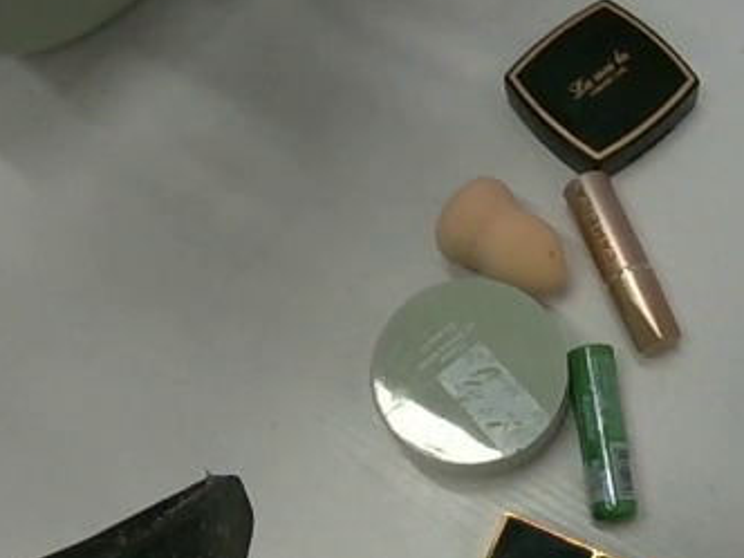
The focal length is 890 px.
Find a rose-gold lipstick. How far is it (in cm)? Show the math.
Pixel: (621, 258)
Edge pixels: (578, 176), (666, 350)
Apparent size = √((666 - 578)² + (350 - 176)²) = 195 px
Physical size ≈ 8.2 cm
Depth = focal length × physical size / apparent size = 890 × 8.2 / 195 = 37.4 cm
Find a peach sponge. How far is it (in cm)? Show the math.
Pixel: (498, 234)
Edge pixels: (442, 208), (564, 258)
Apparent size = √((564 - 442)² + (258 - 208)²) = 132 px
Physical size ≈ 5.3 cm
Depth = focal length × physical size / apparent size = 890 × 5.3 / 132 = 35.7 cm
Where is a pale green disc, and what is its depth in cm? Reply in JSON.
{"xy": [465, 373], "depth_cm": 33.6}
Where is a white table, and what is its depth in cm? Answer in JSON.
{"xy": [133, 287], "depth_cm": 38.7}
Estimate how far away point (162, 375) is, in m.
0.374
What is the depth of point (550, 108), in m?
0.378
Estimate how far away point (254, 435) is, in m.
0.363
